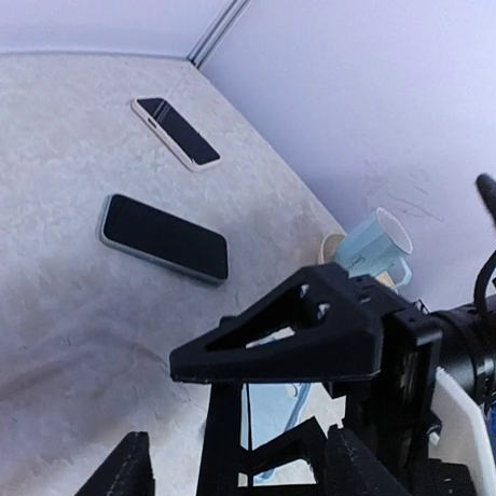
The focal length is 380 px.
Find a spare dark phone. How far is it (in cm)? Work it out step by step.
Pixel: (163, 237)
Endpoints: (100, 214), (228, 263)
Span in the image = sqrt((228 - 100)^2 + (263 - 214)^2) = 137 px
Physical span ≈ 15.2 cm
Distance from the camera = focal length * physical span / span in the image = 380 * 15.2 / 137 = 42.2 cm
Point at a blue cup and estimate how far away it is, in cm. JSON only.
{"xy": [371, 244], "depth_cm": 51.5}
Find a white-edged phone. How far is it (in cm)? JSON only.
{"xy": [176, 132], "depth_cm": 52.5}
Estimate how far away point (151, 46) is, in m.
0.677
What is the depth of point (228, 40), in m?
0.768
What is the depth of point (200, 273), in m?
0.402
